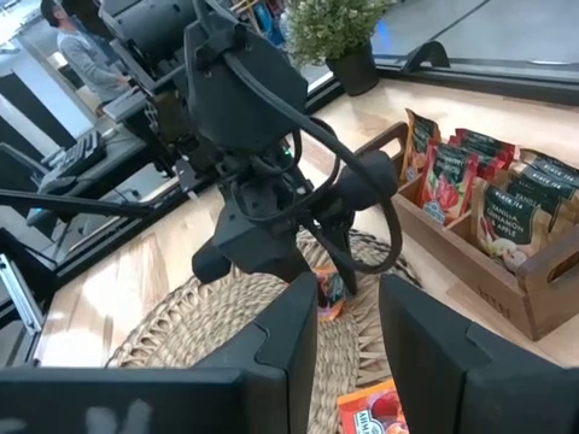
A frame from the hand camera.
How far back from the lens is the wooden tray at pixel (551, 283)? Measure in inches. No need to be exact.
9 in.
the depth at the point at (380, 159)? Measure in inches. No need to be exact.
11 in, roughly.
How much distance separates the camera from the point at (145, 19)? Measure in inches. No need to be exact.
10 in or so.
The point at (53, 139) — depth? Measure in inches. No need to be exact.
The point at (53, 139) sits about 142 in away.
